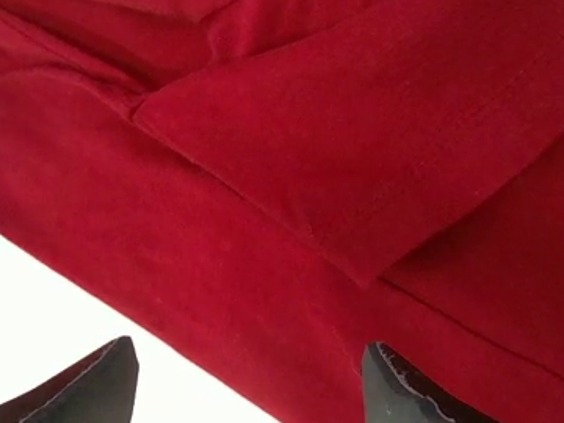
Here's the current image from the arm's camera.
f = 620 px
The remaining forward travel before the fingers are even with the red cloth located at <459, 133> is 7.0 cm.
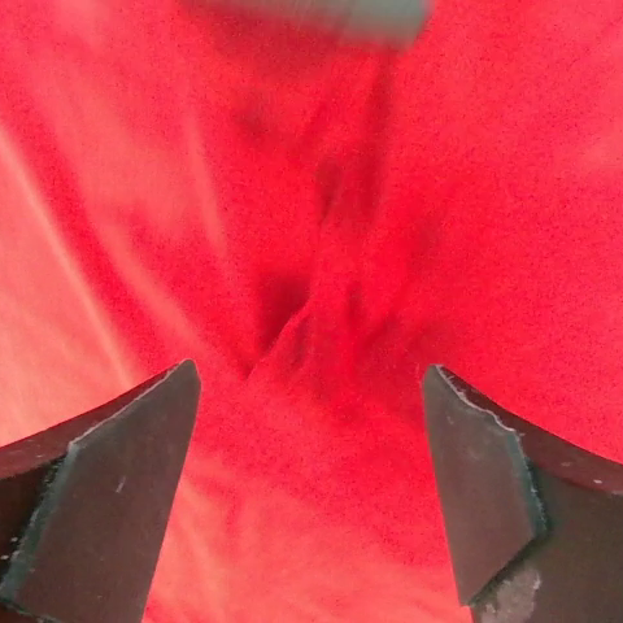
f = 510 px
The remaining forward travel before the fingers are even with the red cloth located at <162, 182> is 8.8 cm.
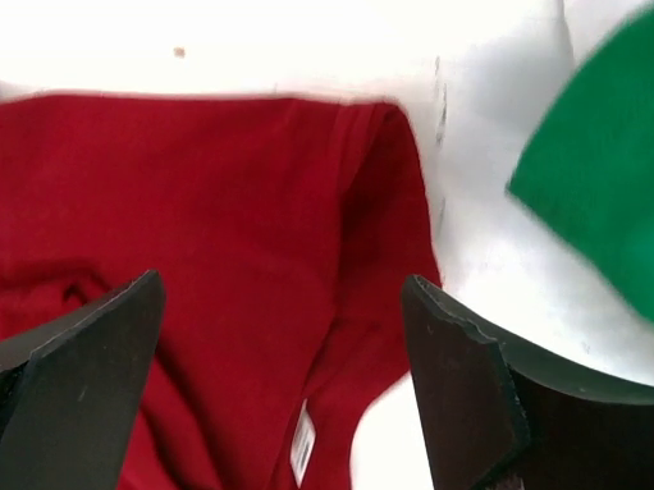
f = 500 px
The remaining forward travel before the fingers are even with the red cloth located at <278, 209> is 5.7 cm.
